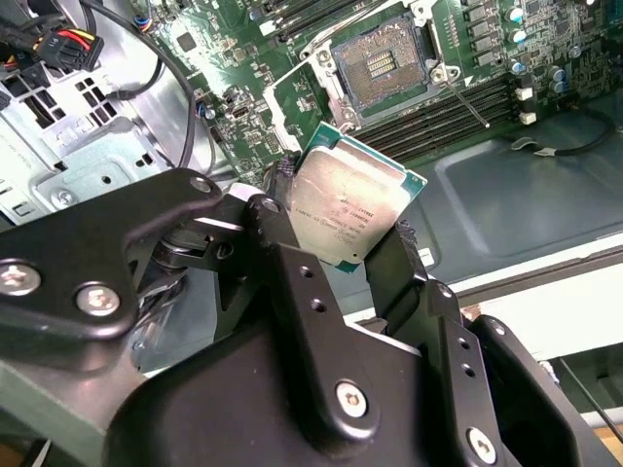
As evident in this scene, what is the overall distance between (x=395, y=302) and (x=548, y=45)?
250mm

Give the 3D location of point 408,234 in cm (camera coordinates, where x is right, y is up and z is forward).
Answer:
(3.9, -0.2, 15.2)

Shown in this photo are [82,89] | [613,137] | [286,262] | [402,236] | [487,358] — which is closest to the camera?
[286,262]

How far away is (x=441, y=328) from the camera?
9.9 centimetres

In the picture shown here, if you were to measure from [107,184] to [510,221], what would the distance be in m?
0.259

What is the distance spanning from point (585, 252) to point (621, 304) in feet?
0.206

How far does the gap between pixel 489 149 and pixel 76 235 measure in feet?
1.020

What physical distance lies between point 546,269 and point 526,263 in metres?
0.011

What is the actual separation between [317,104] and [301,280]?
23.9cm

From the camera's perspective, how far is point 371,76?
0.282 meters

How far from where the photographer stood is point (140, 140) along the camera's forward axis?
0.238m

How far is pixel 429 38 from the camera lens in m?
0.268

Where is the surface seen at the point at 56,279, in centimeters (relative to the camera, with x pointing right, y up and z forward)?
(-4.1, -0.8, 6.2)

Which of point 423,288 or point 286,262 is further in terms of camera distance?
point 423,288

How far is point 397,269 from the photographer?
13.9 centimetres

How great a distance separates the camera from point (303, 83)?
0.950 feet

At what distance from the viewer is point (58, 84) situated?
0.859 feet

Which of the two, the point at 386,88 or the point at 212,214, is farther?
the point at 386,88

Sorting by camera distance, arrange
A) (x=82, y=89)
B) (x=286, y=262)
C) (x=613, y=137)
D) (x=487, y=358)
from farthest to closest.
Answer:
1. (x=82, y=89)
2. (x=613, y=137)
3. (x=487, y=358)
4. (x=286, y=262)

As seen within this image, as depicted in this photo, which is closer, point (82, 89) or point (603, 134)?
point (603, 134)

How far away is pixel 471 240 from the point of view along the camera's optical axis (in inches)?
9.40

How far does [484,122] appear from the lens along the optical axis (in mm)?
301

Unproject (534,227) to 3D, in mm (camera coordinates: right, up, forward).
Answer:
(134, 2, 228)
